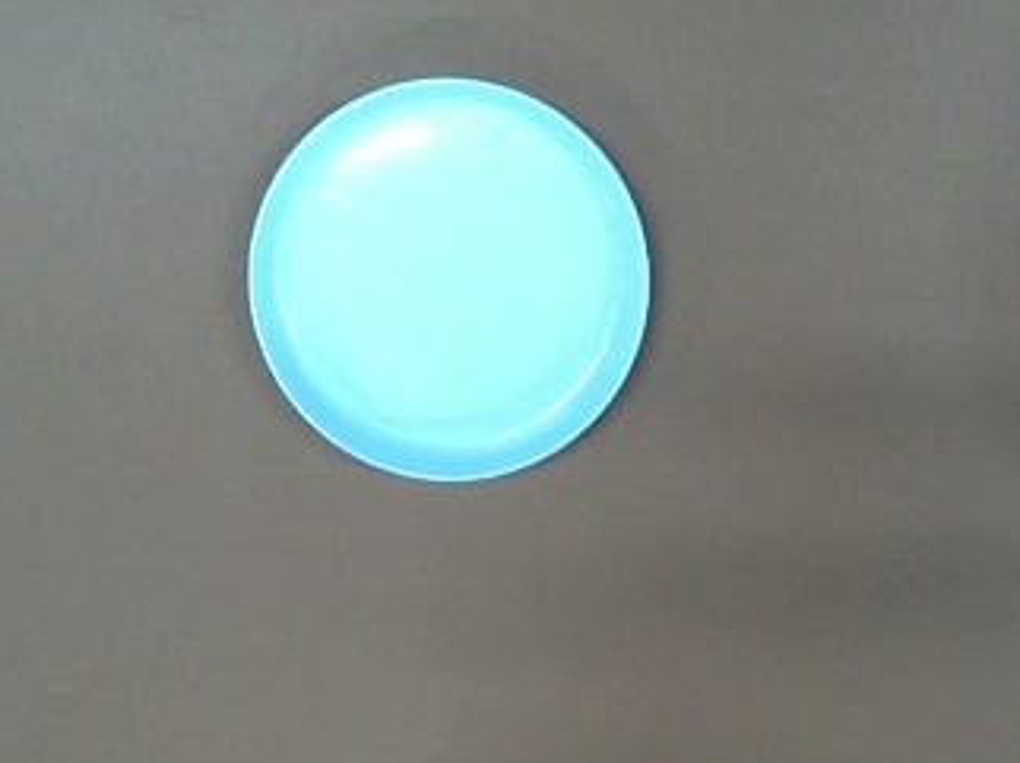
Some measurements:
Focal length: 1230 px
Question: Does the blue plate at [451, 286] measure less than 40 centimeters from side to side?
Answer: Yes.

